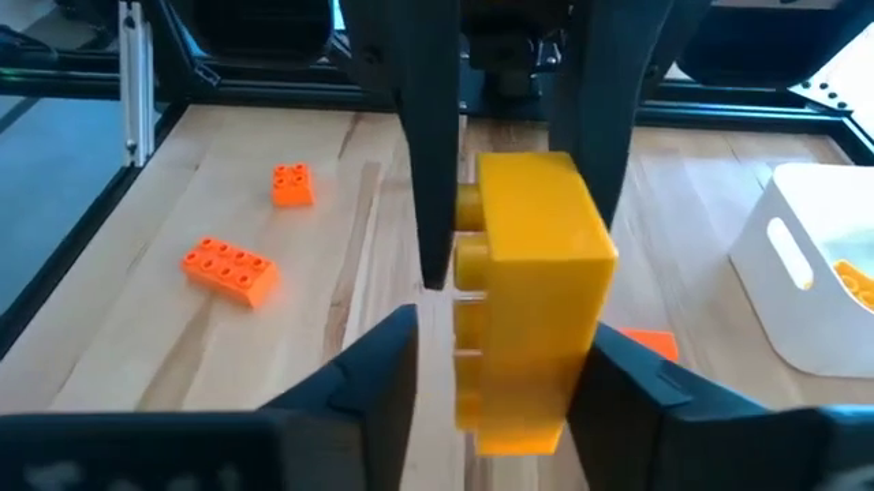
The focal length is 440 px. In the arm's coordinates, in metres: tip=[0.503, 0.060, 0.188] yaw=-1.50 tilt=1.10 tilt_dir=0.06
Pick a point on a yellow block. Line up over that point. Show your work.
Yellow block: pixel (538, 259)
Where the gripper would land: (487, 321)
Gap right in the image ≈ 0.004 m
Gap up in the image ≈ -0.015 m, ignoring height (the point only appears above the landing spot because of the viewpoint)
Image right, in the arm's axes = (cos(yaw), sin(yaw)) = (cos(-1.50), sin(-1.50)) = (0.071, -0.997)
Image up, in the arm's axes = (-sin(yaw), cos(yaw)) = (0.997, 0.071)
Move = gap right · image right + gap up · image up = 0.004 · (0.071, -0.997) + (-0.015) · (0.997, 0.071) = (-0.015, -0.005) m
Target = tip + move = (0.503, 0.060) + (-0.015, -0.005) = (0.488, 0.055) m
Length of the move = √((-0.015)² + (-0.005)²) = 0.016 m
Already lined up (within 0.02 m)? 0.016 < 0.02, so yes
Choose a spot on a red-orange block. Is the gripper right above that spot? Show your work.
Red-orange block: pixel (223, 266)
Where the gripper would land: (487, 321)
Gap right in the image ≈ -0.172 m
Gap up in the image ≈ 0.149 m
Image right, in the arm's axes = (cos(yaw), sin(yaw)) = (cos(-1.50), sin(-1.50)) = (0.071, -0.997)
Image up, in the arm's axes = (-sin(yaw), cos(yaw)) = (0.997, 0.071)
Move = gap right · image right + gap up · image up = -0.172 · (0.071, -0.997) + 0.149 · (0.997, 0.071) = (0.136, 0.182) m
Target = tip + move = (0.503, 0.060) + (0.136, 0.182) = (0.639, 0.242) m
Length of the move = √(0.136² + 0.182²) = 0.227 m
Lined up (within 0.02 m)? 0.227 ≥ 0.02, so no
